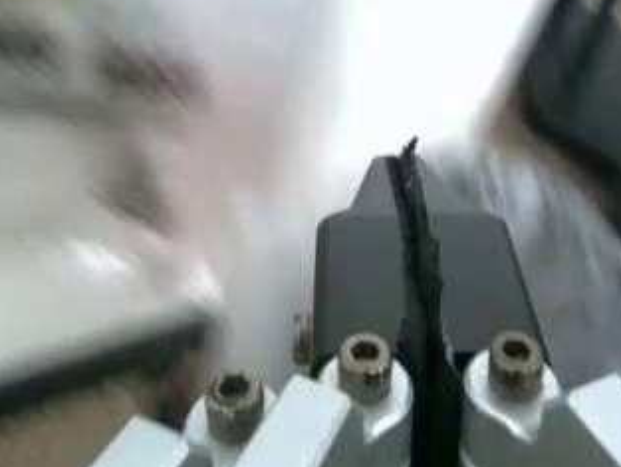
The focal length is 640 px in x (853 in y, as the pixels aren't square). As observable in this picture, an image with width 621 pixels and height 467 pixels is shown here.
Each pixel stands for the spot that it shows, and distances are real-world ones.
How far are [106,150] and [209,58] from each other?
0.229 ft

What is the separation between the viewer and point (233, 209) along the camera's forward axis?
382mm

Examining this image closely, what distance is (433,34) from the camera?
1.649ft

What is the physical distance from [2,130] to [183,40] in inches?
3.86

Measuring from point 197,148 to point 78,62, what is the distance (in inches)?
2.75

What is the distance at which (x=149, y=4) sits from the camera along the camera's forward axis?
1.006 feet

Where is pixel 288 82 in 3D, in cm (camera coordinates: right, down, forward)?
(-1.0, -6.1, 34.3)

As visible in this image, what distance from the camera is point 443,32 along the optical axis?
510mm

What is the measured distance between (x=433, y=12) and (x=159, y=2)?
0.250 metres

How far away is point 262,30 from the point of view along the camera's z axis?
1.057 ft

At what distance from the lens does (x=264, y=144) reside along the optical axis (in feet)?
1.183

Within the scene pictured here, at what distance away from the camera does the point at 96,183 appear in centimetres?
36.0

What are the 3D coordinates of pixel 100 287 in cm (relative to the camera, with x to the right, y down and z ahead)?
(-12.7, 2.4, 40.3)

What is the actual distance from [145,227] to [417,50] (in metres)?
0.241

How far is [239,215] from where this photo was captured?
0.386 m

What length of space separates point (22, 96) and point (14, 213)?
0.061 meters

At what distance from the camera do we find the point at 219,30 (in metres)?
0.319

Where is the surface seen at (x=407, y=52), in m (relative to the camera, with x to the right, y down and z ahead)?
(0.077, -0.105, 0.491)
